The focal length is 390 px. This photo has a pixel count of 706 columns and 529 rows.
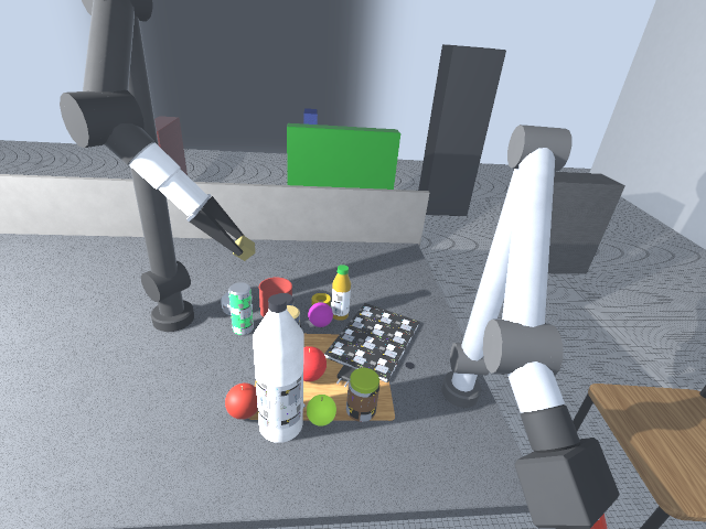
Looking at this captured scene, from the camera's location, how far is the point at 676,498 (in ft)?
3.379

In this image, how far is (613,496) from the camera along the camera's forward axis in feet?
1.378

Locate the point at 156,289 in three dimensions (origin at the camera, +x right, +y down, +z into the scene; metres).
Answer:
(-0.472, 0.059, 0.946)

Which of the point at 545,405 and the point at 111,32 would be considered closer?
the point at 545,405

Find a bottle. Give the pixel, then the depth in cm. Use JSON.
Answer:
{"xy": [341, 293], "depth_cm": 106.2}

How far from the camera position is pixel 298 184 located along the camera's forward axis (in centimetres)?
229.2

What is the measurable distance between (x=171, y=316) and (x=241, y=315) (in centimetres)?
18.8

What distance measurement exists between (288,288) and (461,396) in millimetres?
539

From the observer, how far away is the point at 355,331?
1.057 meters

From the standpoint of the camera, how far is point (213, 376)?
90.1 cm

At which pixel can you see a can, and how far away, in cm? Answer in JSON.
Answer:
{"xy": [241, 308], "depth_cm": 97.8}

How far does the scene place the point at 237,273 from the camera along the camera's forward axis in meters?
1.275

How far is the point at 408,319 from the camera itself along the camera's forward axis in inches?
44.08

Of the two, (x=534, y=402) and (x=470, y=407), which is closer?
(x=534, y=402)

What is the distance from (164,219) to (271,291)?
35.8cm

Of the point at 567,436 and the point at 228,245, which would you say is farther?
the point at 228,245

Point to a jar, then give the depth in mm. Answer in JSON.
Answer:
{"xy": [363, 395], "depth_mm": 781}

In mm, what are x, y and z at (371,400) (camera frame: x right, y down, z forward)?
(36, 272, 790)

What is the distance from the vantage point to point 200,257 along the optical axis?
53.01 inches

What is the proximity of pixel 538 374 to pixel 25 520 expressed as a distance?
0.796 metres
